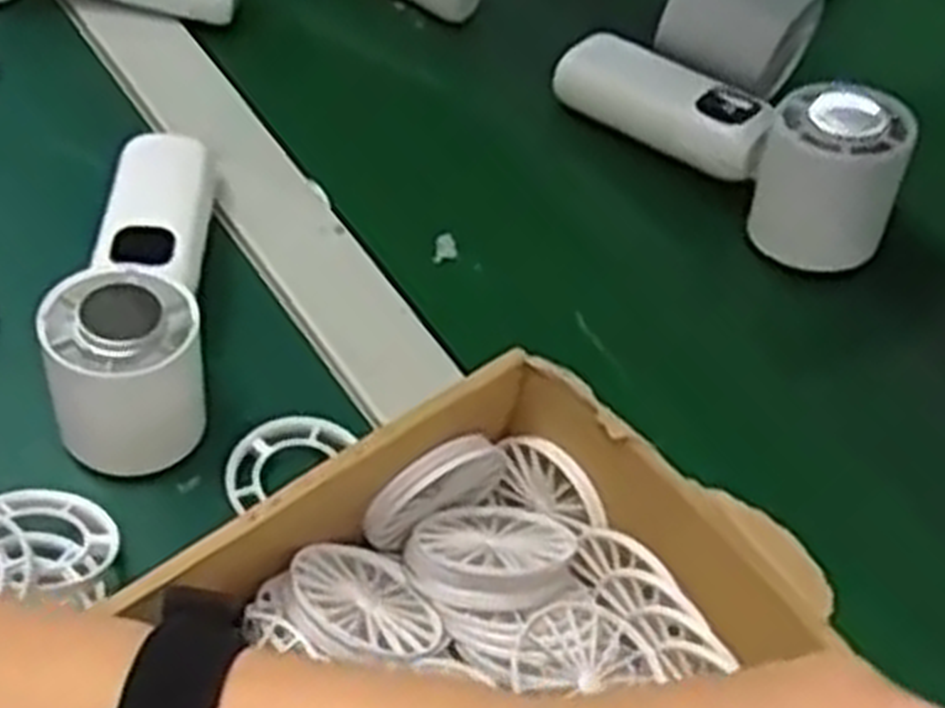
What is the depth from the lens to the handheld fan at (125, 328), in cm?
46.3
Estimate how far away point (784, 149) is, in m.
0.502
